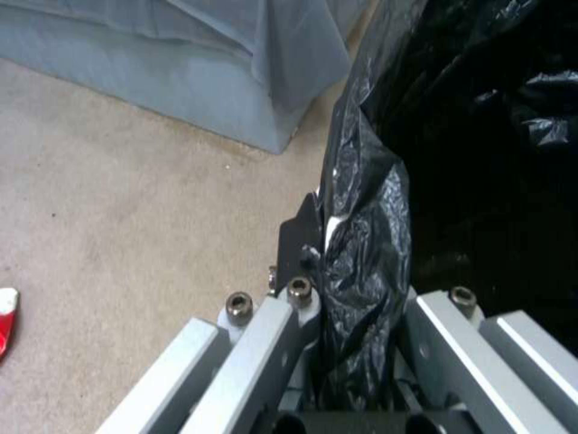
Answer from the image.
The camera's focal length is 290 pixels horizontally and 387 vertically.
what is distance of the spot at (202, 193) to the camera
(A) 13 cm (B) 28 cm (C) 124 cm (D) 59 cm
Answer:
D
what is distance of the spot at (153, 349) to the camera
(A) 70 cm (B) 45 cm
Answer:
B
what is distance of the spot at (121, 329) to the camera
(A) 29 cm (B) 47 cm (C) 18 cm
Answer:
B
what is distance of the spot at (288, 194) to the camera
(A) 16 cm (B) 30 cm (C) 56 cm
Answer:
C
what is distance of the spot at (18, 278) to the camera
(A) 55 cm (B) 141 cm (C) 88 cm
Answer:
A
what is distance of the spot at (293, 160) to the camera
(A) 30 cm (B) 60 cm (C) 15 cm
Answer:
B
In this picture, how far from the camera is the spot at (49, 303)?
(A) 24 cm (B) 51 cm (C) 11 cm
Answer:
B
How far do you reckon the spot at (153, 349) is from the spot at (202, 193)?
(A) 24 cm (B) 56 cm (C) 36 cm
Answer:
A
